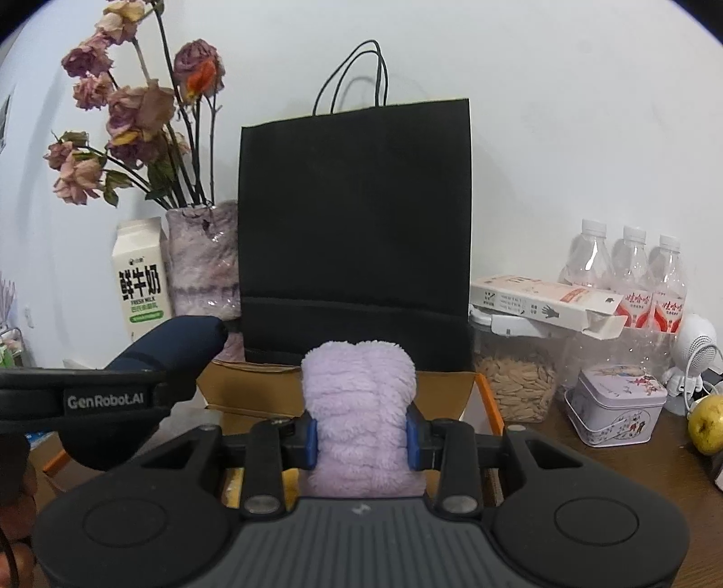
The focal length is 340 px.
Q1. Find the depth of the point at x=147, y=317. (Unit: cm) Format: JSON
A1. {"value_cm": 37.7}

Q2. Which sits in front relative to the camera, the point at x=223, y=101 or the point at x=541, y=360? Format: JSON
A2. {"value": "point at x=541, y=360"}

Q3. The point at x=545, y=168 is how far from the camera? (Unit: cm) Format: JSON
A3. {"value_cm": 32.8}

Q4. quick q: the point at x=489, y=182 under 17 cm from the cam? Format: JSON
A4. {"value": false}

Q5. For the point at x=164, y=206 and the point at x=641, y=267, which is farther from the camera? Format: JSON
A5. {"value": "point at x=164, y=206"}

